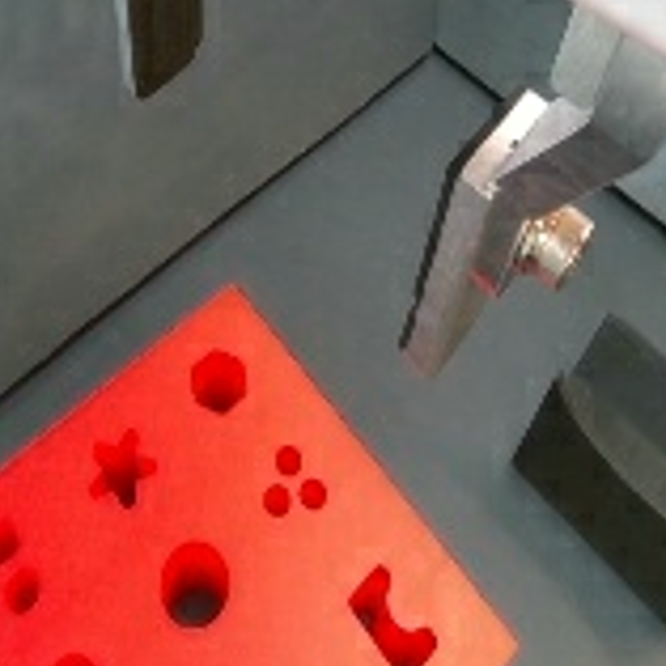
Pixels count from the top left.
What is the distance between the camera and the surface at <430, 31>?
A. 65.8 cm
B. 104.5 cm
A.
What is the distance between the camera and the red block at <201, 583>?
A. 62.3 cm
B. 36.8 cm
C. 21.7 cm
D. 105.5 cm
B.
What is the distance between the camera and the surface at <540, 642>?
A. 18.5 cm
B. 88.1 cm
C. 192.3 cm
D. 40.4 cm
D.
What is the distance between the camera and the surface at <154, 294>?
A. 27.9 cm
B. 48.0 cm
B.
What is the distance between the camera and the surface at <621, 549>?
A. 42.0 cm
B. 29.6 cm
A.
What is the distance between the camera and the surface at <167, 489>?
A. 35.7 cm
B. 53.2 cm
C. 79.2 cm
A.
